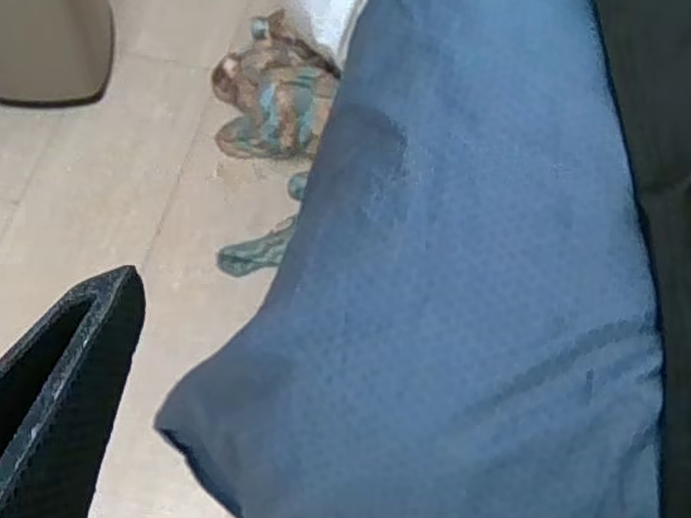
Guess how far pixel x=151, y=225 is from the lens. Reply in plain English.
From the viewpoint of this photo, pixel x=151, y=225 is 1.36m away.

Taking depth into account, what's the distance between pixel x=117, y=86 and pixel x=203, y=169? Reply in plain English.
The distance from pixel x=117, y=86 to pixel x=203, y=169 is 0.25m.

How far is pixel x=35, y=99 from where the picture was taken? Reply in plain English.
From the lens, pixel x=35, y=99 is about 1.45m away.

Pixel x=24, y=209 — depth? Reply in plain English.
Along the camera's viewing axis, pixel x=24, y=209 is 1.37m out.

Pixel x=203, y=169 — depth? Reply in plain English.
The distance between the camera and pixel x=203, y=169 comes out to 1.42m.

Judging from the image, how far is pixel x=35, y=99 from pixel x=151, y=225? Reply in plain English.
As the crow flies, pixel x=35, y=99 to pixel x=151, y=225 is 0.32m.

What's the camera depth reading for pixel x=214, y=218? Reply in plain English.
In camera coordinates, pixel x=214, y=218 has a depth of 1.37m.

